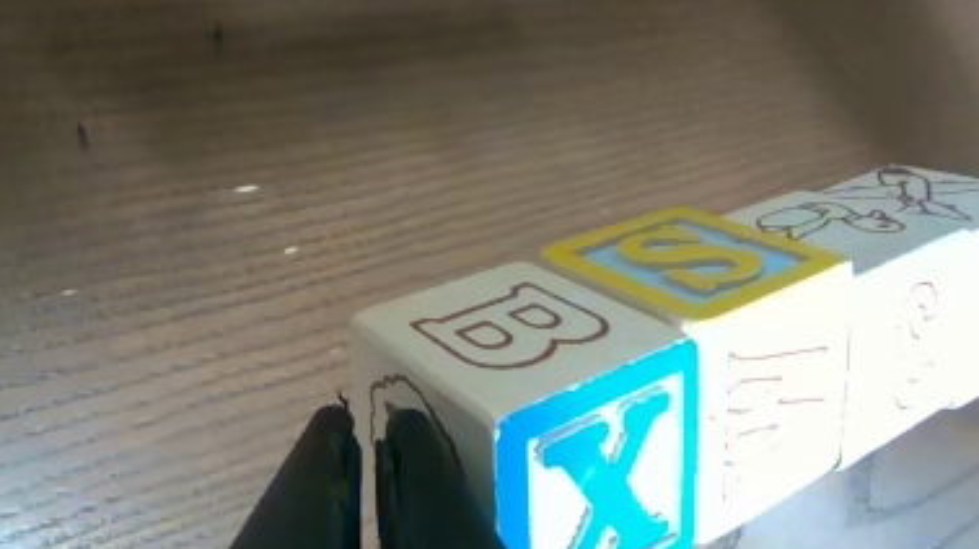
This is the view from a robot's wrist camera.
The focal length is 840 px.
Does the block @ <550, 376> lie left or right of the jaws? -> To grasp the block @ <550, 376>, the jaws have to slide right.
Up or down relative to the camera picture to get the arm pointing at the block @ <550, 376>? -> To aim directly at the block @ <550, 376>, the end effector must shift, in its own camera frame, up.
